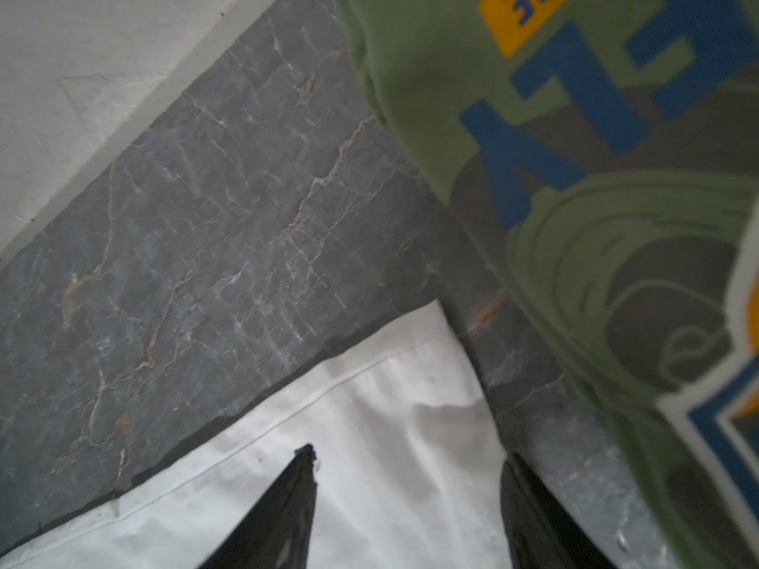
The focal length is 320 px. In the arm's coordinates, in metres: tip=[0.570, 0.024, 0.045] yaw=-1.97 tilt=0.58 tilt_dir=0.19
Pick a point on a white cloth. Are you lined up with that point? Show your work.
White cloth: at (388, 409)
Going straight down, the gripper lands at: (442, 429)
Gap right in the image ≈ -0.023 m
Gap up in the image ≈ 0.005 m
Image right, in the arm's axes = (cos(yaw), sin(yaw)) = (cos(-1.97), sin(-1.97)) = (-0.389, -0.921)
Image up, in the arm's axes = (-sin(yaw), cos(yaw)) = (0.921, -0.389)
Move = gap right * image right + gap up * image up = -0.023 * (-0.389, -0.921) + 0.005 * (0.921, -0.389) = (0.014, 0.019) m
Goal = tip + move = (0.570, 0.024) + (0.014, 0.019) = (0.584, 0.043) m
Distance to move = sqrt(0.014^2 + 0.019^2) = 0.024 m
Lined up (within 0.02 m)? 0.024 >= 0.02, so no
